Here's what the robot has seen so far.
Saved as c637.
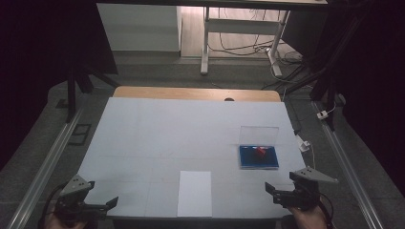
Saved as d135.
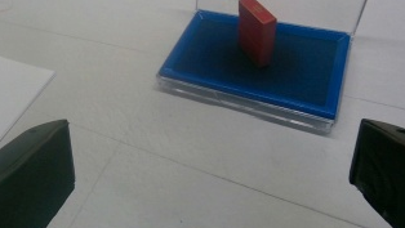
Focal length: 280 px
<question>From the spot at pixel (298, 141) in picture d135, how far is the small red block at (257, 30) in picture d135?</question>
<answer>Approximately 82 millimeters.</answer>
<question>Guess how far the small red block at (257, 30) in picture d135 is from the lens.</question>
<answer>Approximately 194 millimeters.</answer>
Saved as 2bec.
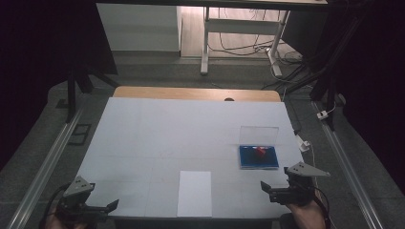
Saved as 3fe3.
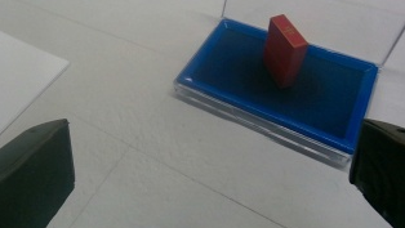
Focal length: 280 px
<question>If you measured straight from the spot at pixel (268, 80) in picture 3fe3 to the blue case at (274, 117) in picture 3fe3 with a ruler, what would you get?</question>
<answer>Approximately 34 millimeters.</answer>
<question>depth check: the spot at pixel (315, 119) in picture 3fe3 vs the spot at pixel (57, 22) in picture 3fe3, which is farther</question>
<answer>The spot at pixel (57, 22) in picture 3fe3.</answer>
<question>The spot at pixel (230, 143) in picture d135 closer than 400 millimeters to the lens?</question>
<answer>Yes.</answer>
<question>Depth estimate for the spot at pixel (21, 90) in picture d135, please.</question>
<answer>Approximately 250 millimeters.</answer>
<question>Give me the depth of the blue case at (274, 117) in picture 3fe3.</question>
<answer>Approximately 198 millimeters.</answer>
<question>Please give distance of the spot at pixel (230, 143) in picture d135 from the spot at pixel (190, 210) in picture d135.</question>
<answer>Approximately 54 millimeters.</answer>
